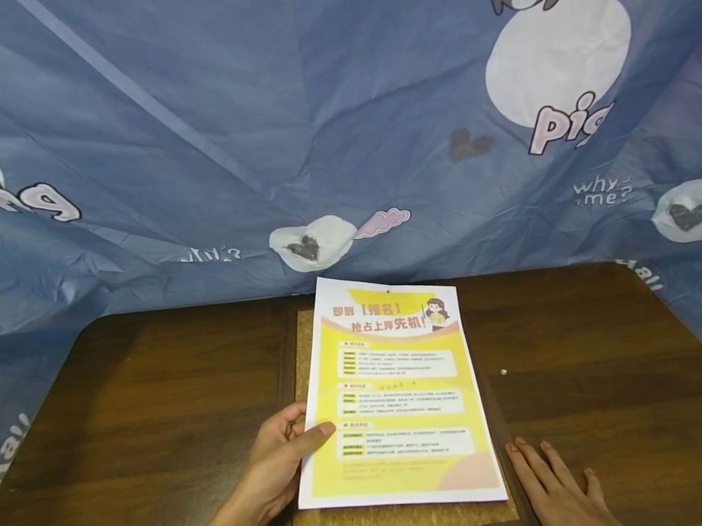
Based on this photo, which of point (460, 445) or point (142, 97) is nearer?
point (142, 97)

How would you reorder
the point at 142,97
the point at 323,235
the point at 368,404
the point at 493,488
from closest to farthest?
the point at 142,97 < the point at 493,488 < the point at 368,404 < the point at 323,235

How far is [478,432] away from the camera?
41.1 cm

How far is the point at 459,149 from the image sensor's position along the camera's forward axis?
0.458 metres

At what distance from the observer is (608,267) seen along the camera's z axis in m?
0.692

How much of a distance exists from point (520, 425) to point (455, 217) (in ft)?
1.073

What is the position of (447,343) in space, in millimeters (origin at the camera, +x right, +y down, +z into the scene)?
(131, 121, 493)

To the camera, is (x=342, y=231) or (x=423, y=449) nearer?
(x=423, y=449)

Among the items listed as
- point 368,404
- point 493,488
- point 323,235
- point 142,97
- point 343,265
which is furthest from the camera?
point 343,265

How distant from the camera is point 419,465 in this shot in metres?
0.385

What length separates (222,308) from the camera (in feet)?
2.177

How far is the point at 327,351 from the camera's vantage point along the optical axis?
467 millimetres

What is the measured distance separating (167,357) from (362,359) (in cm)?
33.3

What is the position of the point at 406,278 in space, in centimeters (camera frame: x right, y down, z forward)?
(9.8, 3.0, 64.2)

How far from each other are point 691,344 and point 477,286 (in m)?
0.342

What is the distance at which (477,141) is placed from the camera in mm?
449

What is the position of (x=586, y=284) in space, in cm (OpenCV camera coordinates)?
(44.5, 4.4, 66.8)

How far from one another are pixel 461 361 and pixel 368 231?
9.27 inches

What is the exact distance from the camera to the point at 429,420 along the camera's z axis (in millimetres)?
425

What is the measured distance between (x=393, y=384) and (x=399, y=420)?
0.047m

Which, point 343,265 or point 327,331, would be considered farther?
point 343,265

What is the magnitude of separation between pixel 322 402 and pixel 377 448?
0.272 feet

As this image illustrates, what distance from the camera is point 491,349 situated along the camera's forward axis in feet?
1.854
